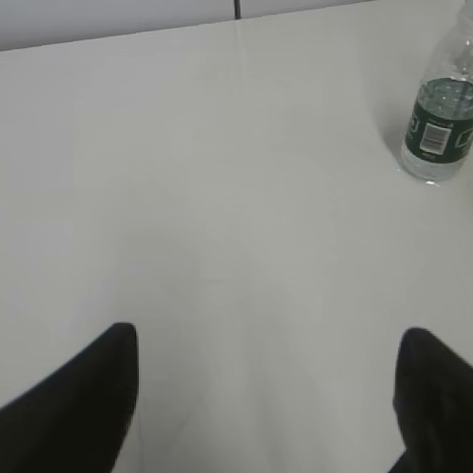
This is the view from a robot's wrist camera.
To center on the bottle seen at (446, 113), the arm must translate right.
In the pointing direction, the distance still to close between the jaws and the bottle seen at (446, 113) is 0.325 metres.
